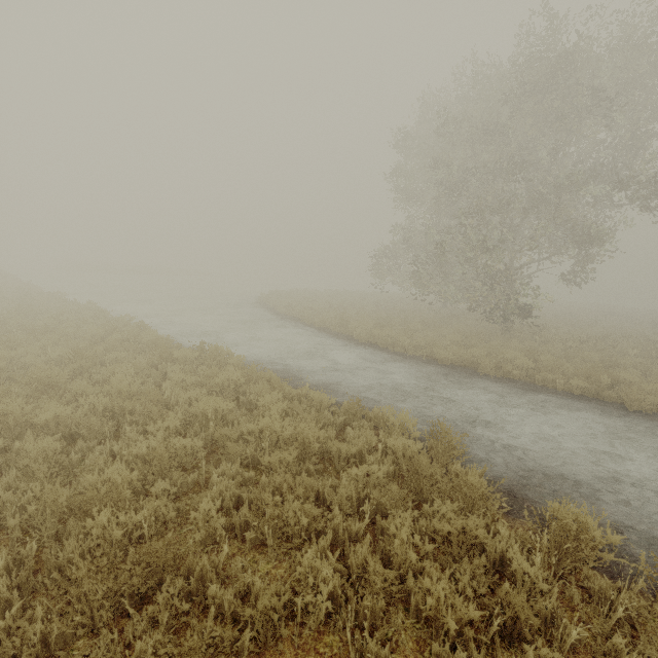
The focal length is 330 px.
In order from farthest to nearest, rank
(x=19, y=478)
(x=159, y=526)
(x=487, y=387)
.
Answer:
(x=487, y=387) → (x=19, y=478) → (x=159, y=526)

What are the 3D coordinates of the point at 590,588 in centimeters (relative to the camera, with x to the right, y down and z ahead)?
(281, 278, 353)

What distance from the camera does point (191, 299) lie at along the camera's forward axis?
25875 mm

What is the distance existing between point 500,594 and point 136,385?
280 inches

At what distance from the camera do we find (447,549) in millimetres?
3758

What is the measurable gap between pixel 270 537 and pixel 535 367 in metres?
11.1

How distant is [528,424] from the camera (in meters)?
7.75

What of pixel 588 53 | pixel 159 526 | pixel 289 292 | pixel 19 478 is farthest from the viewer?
pixel 289 292

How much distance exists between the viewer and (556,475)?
226 inches

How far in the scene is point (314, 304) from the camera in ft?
71.1

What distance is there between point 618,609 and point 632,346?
14670 mm

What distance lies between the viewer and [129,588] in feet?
9.81

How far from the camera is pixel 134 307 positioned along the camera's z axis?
66.8ft

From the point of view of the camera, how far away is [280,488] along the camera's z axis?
4238 millimetres

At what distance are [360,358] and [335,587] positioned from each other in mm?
9315

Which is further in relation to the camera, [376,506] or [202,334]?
[202,334]

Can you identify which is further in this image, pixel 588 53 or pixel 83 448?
pixel 588 53

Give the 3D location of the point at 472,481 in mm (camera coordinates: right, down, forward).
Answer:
(1827, 1945, 4191)

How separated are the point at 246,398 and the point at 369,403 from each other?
299 centimetres

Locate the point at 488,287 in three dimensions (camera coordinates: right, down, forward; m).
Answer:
(8.18, -2.13, 16.83)

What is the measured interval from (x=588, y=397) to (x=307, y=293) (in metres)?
24.7

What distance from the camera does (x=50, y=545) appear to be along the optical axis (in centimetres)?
336
